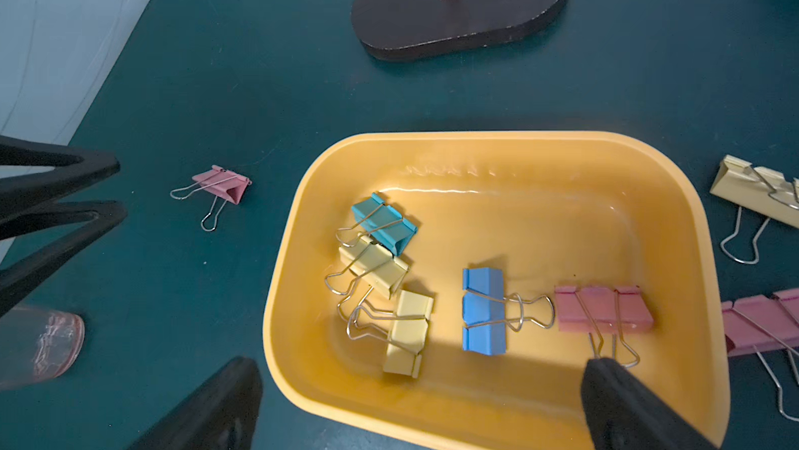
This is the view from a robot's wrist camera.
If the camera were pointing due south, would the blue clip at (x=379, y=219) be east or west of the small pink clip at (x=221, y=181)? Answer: west
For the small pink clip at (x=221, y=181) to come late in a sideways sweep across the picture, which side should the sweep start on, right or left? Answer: right
